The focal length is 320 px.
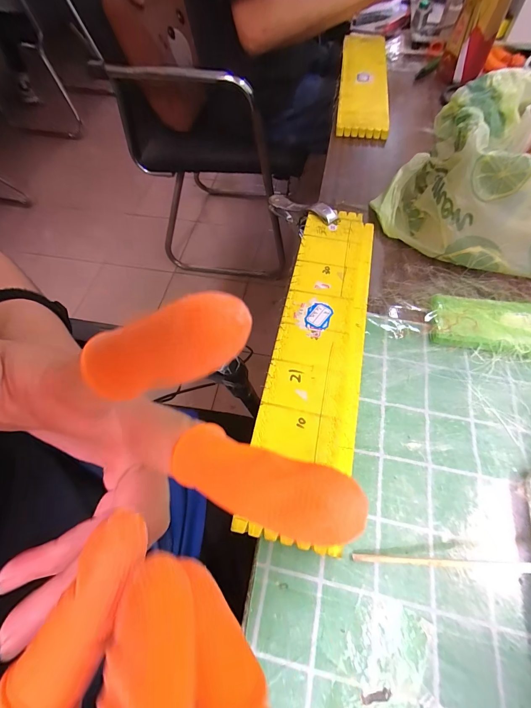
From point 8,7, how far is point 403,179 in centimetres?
192.7

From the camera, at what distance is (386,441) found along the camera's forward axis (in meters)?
0.27

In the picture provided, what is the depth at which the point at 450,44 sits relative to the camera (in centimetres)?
53.5

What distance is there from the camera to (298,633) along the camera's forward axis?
210 mm

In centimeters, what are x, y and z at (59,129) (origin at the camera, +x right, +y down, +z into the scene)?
(-118.4, -129.3, 181.7)

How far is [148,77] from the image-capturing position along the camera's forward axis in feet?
2.40

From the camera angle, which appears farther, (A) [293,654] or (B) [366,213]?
(B) [366,213]

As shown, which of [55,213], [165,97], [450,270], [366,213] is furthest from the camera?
[55,213]

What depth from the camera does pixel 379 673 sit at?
200mm

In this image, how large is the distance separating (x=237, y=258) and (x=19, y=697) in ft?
4.67

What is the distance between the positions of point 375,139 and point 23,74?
222.4 centimetres

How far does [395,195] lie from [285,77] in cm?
70.9

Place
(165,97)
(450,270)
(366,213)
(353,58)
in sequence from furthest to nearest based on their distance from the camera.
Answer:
(165,97)
(353,58)
(366,213)
(450,270)

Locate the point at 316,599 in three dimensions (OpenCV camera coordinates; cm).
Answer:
(3.6, 17.0, 21.9)

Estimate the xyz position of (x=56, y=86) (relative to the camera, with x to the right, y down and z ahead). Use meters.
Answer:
(-1.069, -1.373, 1.617)

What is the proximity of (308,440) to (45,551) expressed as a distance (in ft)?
0.55

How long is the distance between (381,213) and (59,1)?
184.4cm

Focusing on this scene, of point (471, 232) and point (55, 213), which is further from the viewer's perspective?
point (55, 213)

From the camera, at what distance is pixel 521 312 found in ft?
1.02

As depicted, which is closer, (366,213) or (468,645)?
(468,645)

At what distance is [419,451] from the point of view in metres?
0.26

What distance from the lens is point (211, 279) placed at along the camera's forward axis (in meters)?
1.27

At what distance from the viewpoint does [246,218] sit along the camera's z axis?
1.30 metres
